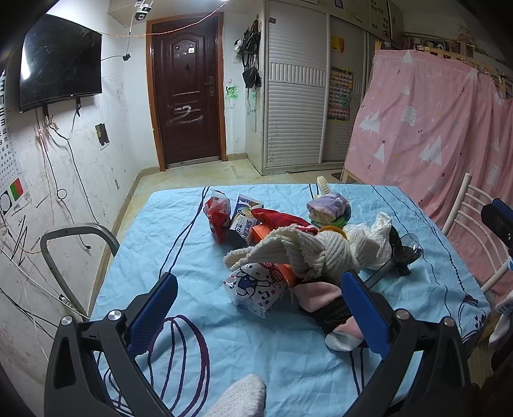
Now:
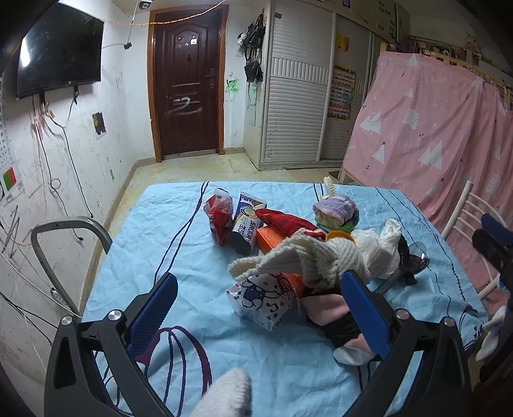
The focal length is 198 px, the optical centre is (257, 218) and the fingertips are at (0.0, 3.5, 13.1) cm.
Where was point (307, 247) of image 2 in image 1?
[292, 237]
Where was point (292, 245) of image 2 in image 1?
[277, 236]
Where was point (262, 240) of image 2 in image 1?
[257, 237]
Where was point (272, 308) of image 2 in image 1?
[263, 295]
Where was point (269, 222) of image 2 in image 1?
[264, 220]
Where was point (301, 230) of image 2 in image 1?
[292, 225]
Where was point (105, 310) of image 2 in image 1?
[112, 305]
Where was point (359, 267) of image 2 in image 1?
[346, 257]
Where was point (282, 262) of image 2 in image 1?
[271, 252]
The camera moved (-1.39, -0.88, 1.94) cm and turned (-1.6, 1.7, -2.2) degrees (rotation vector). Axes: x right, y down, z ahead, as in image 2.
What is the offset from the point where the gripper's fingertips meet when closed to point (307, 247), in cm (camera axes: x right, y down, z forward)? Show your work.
Match in image 1: (292, 237)
Lens distortion: small
With the camera's turn undone = (292, 237) rotated by (1.6, -1.7, 2.2) degrees = (285, 233)
Parallax in x = 285 - 307 = -22 px
Pixels from centre = 285 - 257 = 28 px
Depth = (focal length * move right - pixels from centre * move ahead) / parallax = (198 * (-1.39) - 28 * 1.94) / (-22) = (-275.22 - 54.32) / (-22) = -329.54 / (-22) = 15.0 cm
Right of the camera = (x - centre x) * depth / focal length = (307 - 257) * 15.0 / 198 = 3.8 cm
Down from the camera = (y - centre y) * depth / focal length = (247 - 218) * 15.0 / 198 = 2.2 cm
Offset = (right, down, depth) - fingertips = (3.8, 2.2, 15.0) - (0.0, 3.5, 13.1) = (3.8, -1.3, 1.9) cm
Is that point where the fingertips would close? no
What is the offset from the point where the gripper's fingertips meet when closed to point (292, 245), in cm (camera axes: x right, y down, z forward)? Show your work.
Match in image 1: (277, 236)
Lens distortion: small
With the camera's turn undone = (277, 236) rotated by (1.6, -1.7, 2.2) degrees = (270, 231)
Parallax in x = 270 - 292 = -22 px
Pixels from centre = 270 - 257 = 13 px
Depth = (focal length * move right - pixels from centre * move ahead) / parallax = (198 * (-1.39) - 13 * 1.94) / (-22) = (-275.22 - 25.22) / (-22) = -300.44 / (-22) = 13.7 cm
Right of the camera = (x - centre x) * depth / focal length = (292 - 257) * 13.7 / 198 = 2.4 cm
Down from the camera = (y - centre y) * depth / focal length = (245 - 218) * 13.7 / 198 = 1.9 cm
Offset = (right, down, depth) - fingertips = (2.4, 1.9, 13.7) - (0.0, 3.5, 13.1) = (2.4, -1.6, 0.6) cm
Is that point where the fingertips would close? maybe
